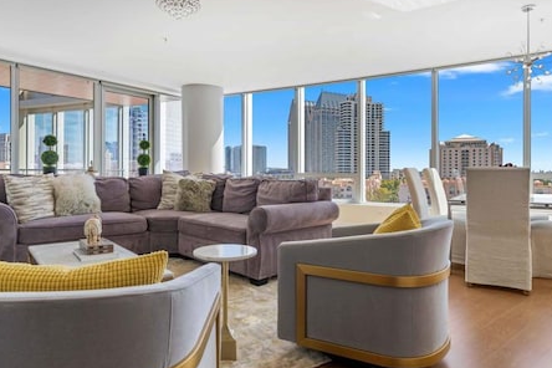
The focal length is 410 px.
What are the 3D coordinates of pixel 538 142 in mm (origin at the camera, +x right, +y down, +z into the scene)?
(3367, -524, 5324)

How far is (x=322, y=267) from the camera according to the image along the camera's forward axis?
195cm

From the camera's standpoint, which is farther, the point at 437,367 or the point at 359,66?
the point at 359,66

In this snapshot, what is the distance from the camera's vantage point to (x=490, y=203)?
331cm

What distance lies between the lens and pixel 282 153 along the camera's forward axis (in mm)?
7695

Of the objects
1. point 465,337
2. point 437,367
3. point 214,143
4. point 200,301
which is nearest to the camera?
point 200,301

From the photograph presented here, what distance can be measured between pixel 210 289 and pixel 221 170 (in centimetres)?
633

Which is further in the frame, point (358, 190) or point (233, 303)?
point (358, 190)

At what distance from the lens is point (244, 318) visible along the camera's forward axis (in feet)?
8.21

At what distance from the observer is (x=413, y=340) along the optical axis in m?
1.79

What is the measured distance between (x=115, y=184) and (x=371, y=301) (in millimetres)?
3587

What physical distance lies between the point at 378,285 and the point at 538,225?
255 centimetres

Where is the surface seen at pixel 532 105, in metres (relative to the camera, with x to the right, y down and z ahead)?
(3.30, -1.01, 5.38)

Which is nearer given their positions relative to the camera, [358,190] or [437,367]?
[437,367]

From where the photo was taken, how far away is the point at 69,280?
0.87 meters

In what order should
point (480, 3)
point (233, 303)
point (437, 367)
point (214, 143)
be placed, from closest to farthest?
point (437, 367), point (233, 303), point (480, 3), point (214, 143)

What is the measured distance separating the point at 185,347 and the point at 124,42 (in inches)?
187

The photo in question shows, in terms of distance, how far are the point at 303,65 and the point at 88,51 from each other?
9.29 feet

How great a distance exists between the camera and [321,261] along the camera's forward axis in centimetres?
196

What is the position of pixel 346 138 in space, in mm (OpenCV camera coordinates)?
(1187, -757, 7008)

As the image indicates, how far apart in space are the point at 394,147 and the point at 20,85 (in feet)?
18.1

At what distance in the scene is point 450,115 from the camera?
6028 millimetres

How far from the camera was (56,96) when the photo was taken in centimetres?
625
